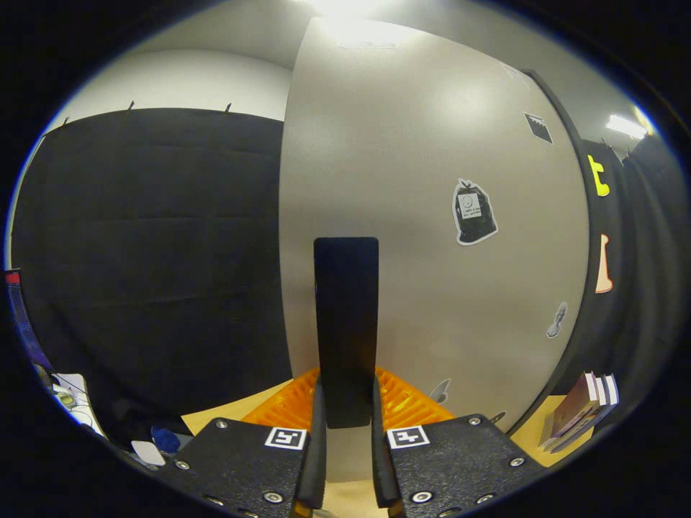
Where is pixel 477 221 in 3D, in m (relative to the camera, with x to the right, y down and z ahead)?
(0.091, -0.031, 0.143)

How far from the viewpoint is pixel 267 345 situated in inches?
44.76

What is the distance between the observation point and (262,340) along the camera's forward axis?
1121mm

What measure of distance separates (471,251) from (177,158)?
4.023ft

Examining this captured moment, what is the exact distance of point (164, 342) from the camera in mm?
785

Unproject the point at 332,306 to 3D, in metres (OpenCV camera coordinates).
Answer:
(-0.007, 0.027, 0.114)

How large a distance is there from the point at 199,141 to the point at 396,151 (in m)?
1.20

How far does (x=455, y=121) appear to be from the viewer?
0.14m

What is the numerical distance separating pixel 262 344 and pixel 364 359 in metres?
1.19

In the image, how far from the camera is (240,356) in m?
1.04

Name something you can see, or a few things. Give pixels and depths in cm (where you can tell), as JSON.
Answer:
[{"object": "worktop", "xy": [223, 413]}, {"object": "pale cabinet door", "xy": [432, 237], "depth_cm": 14.5}, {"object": "tall black handle", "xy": [346, 324], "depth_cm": 11.5}]

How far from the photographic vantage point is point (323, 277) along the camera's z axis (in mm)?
112

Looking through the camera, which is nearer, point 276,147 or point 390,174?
point 390,174

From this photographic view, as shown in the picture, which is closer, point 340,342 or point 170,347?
point 340,342

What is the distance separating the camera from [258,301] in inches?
44.10

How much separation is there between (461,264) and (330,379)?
0.383ft

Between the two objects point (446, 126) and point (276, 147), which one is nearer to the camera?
point (446, 126)

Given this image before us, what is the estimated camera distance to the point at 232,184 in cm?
100.6
